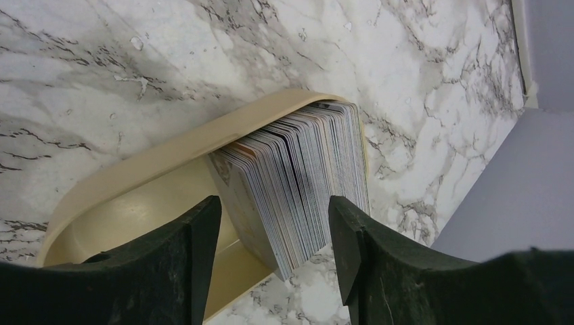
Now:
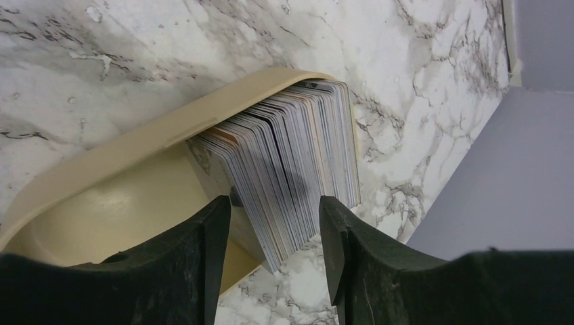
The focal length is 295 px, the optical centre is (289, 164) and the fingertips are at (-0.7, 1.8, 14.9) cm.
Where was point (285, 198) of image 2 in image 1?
[297, 207]
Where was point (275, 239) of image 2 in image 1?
[287, 247]
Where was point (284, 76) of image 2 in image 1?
[299, 97]
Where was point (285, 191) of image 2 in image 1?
[297, 202]
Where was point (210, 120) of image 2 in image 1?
[232, 135]
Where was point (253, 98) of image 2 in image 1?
[270, 117]
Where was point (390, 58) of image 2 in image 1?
[401, 81]
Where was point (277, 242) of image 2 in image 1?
[289, 250]
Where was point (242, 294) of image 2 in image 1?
[254, 304]
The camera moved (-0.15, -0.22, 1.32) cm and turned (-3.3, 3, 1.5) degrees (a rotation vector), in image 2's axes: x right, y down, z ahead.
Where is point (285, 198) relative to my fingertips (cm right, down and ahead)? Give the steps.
Same point in image 1: (297, 207)
Lens distortion: small
With the camera's turn undone = (297, 207) rotated by (3.3, -3, -1.5) degrees = (282, 190)
Shift in y = 190 - 198 = -8 px, too small to triangulate
Depth by eye ~ 15.2 cm
Right of the camera = (x - centre x) * depth / focal length = (285 - 289) * 15.2 / 295 = -0.2 cm
Down from the camera = (y - centre y) * depth / focal length = (198 - 164) * 15.2 / 295 = 1.8 cm
From the fingertips = (right, down, depth) - fingertips = (-0.2, 1.8, 15.2) - (-0.7, 1.8, 14.9) = (0.5, 0.0, 0.3) cm
Between the fingers? yes
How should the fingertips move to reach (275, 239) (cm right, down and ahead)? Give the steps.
Same point in image 1: (287, 247)
Lens distortion: small
With the camera's turn undone = (287, 247) rotated by (3.3, -3, -1.5) degrees = (274, 229)
Shift in y = 229 - 239 = -10 px
Pixels from centre = 229 - 164 = 65 px
Depth = (focal length * move down - pixels from centre * move ahead) / shift = (295 * (-0.22) - 65 * 1.32) / (-10) = (-64.9 - 85.8) / (-10) = -150.7 / (-10) = 15.1 cm
Right of the camera = (x - centre x) * depth / focal length = (275 - 289) * 15.1 / 295 = -0.7 cm
Down from the camera = (y - centre y) * depth / focal length = (239 - 164) * 15.1 / 295 = 3.8 cm
From the fingertips = (right, down, depth) - fingertips = (-0.7, 3.8, 15.1) - (-0.7, 1.8, 14.9) = (0.0, 2.0, 0.2) cm
Between the fingers? maybe
